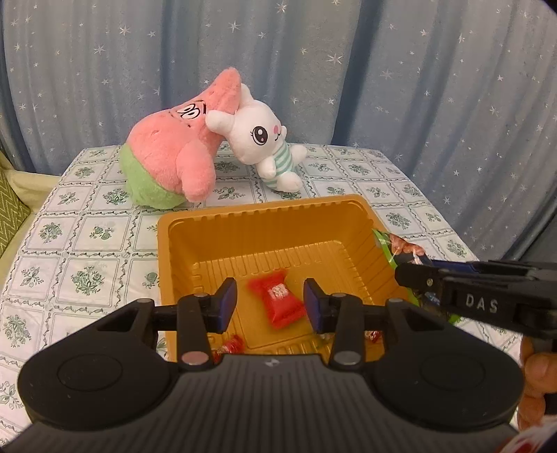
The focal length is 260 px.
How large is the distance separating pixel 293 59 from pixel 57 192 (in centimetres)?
59.5

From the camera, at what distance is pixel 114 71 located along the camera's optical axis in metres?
0.547

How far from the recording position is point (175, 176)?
323 millimetres

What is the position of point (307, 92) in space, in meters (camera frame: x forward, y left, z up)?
(0.562, -0.086, 0.305)

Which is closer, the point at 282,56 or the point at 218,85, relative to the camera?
the point at 218,85

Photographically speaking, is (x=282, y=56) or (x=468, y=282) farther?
(x=282, y=56)

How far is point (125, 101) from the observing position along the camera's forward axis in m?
0.615

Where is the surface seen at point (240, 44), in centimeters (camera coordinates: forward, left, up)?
(53.3, 7.7, 43.7)

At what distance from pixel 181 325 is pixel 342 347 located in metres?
0.050

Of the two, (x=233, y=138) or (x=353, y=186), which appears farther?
(x=353, y=186)

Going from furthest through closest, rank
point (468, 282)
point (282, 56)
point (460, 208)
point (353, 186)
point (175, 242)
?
1. point (460, 208)
2. point (282, 56)
3. point (353, 186)
4. point (175, 242)
5. point (468, 282)

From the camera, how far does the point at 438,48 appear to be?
1.657ft

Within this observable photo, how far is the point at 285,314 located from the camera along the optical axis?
26.5cm

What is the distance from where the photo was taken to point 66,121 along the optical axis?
2.125 feet

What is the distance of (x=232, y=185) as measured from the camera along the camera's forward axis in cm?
45.6

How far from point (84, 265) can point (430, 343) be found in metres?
0.374

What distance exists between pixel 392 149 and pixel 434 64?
0.309 m

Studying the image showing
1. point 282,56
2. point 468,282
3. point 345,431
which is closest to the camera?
point 345,431

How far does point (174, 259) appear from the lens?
25.6 centimetres

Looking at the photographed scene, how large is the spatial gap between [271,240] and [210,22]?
541mm

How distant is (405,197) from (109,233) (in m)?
0.563

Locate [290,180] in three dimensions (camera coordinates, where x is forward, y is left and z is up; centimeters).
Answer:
(42.4, -3.2, 6.6)

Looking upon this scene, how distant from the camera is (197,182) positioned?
313 mm
